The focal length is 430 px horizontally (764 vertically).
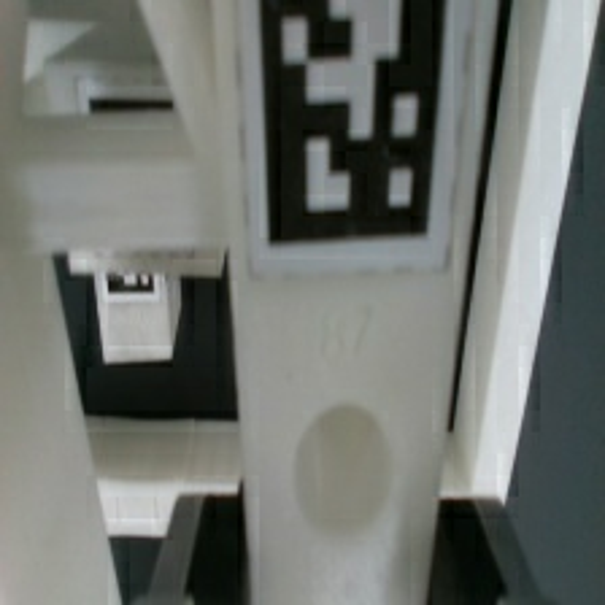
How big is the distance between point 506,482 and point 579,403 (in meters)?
0.062

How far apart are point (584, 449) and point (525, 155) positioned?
0.460 feet

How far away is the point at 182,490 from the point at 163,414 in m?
0.034

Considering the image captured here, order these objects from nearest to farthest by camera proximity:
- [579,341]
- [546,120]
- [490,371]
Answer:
1. [546,120]
2. [490,371]
3. [579,341]

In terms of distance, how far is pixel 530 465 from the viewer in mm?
262

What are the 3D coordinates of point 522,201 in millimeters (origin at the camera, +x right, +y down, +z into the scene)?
(93, -24, 185)

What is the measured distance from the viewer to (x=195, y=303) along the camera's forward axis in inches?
9.01

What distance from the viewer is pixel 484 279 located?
8.47 inches

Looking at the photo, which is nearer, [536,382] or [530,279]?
[530,279]

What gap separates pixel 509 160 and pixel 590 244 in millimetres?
69

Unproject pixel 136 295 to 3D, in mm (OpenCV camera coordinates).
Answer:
(-74, -1, 184)

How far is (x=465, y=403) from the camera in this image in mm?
236

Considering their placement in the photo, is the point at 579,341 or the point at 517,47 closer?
the point at 517,47

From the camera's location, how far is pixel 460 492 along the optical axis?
0.754 feet

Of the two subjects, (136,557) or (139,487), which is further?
(136,557)

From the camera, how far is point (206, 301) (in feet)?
0.749

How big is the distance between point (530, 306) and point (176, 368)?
182mm

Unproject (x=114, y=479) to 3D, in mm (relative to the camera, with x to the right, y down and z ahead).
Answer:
(-101, 54, 225)

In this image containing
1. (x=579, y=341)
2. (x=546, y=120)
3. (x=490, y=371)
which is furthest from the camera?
(x=579, y=341)

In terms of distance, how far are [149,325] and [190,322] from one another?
0.140ft

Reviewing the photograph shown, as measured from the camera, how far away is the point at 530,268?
0.194 meters

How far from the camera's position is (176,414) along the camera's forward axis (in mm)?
247

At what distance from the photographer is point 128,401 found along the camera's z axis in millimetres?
244
